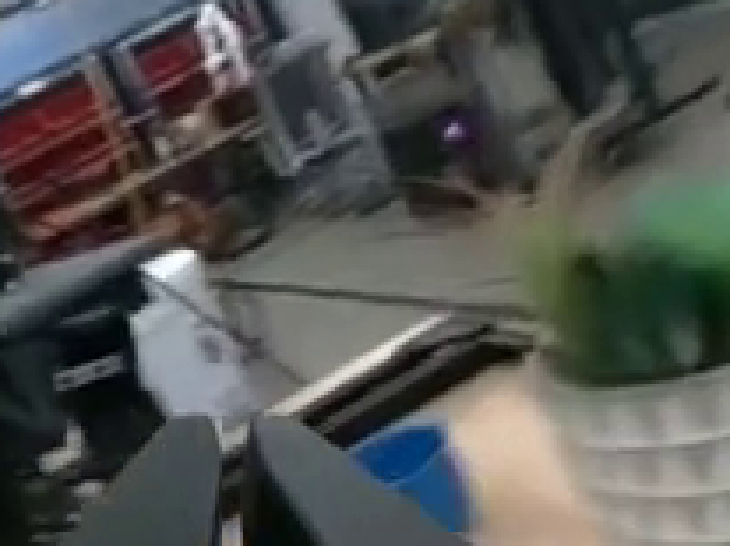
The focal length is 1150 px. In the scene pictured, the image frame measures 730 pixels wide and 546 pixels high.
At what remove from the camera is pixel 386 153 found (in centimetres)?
568.5

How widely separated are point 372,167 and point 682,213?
535.7 centimetres

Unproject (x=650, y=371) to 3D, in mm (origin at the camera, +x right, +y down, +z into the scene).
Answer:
(86, 31, 380)

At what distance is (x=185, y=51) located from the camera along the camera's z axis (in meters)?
5.462

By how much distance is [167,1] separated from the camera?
539.0 cm

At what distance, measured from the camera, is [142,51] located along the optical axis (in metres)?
5.393

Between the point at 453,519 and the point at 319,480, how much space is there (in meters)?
0.541

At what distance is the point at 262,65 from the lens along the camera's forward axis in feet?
18.292

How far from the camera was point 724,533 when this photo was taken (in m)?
0.384

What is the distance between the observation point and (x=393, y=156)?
5647mm

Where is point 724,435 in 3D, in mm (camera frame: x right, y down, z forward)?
(105, 49, 370)

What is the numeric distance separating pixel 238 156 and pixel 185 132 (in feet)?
0.987

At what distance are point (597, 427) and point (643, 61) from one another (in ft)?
17.328

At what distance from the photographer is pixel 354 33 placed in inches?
220.14

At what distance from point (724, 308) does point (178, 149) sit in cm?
526.6

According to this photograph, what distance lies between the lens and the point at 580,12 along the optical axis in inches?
209.52

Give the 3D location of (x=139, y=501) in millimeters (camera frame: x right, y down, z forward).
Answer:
(-17, 17, 82)
